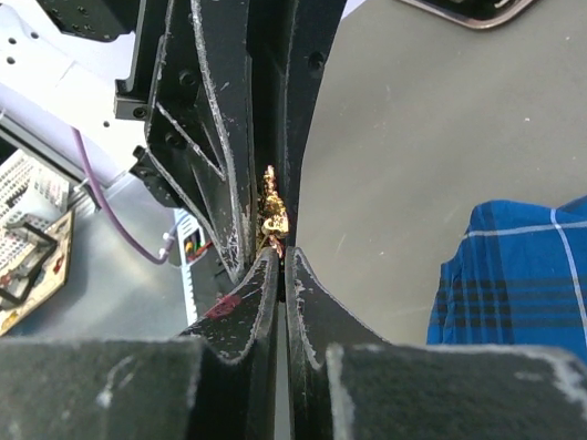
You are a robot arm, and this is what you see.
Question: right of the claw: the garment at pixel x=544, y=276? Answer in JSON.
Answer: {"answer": true}

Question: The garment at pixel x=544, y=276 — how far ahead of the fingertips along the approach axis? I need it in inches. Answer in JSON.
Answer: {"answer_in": 2.8}

